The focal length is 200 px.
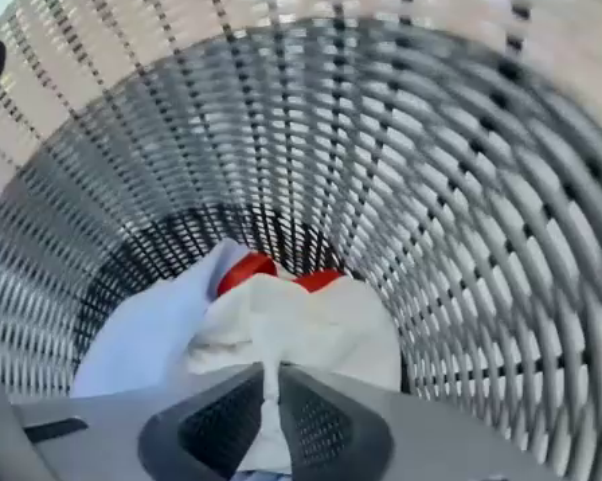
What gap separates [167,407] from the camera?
0.160 feet

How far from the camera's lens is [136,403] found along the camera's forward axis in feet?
0.153

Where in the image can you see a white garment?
[307,324]

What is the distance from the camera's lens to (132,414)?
42 millimetres

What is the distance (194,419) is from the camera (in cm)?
4.8
